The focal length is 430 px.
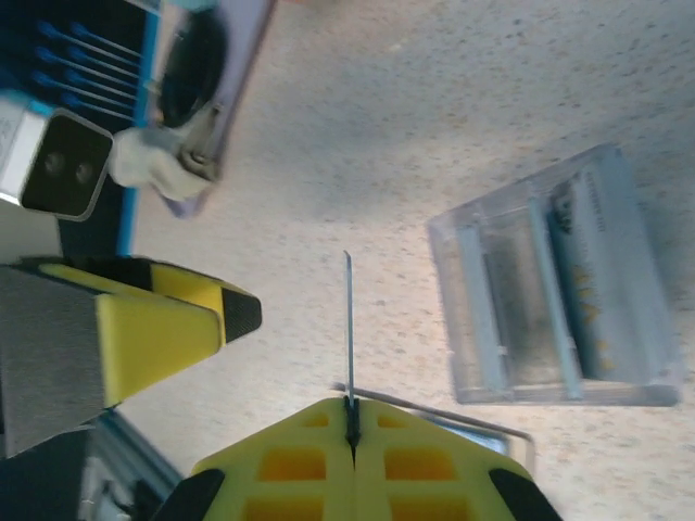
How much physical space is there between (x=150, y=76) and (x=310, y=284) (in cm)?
56.7

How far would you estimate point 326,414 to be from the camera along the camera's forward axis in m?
0.082

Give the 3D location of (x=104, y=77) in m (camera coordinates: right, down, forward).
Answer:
(-0.405, -0.311, 0.697)

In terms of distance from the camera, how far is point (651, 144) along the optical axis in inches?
8.36

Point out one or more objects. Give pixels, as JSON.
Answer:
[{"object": "card", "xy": [348, 327]}]

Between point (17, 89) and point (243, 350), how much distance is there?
54.7cm

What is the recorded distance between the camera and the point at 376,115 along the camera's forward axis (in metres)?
0.341

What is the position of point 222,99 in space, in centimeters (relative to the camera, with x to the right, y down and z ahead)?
(-14.9, -19.4, 49.6)

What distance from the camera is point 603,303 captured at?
0.550 ft

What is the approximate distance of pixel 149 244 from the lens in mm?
627

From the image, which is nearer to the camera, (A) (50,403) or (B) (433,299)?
(A) (50,403)

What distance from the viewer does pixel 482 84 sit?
27.9 cm

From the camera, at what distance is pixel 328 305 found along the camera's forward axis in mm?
360

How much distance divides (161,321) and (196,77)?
0.497 metres

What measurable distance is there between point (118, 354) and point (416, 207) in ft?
0.740

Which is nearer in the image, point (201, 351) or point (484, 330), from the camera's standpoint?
point (201, 351)

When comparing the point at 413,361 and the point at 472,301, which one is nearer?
the point at 472,301

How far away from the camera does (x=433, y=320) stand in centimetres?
29.0
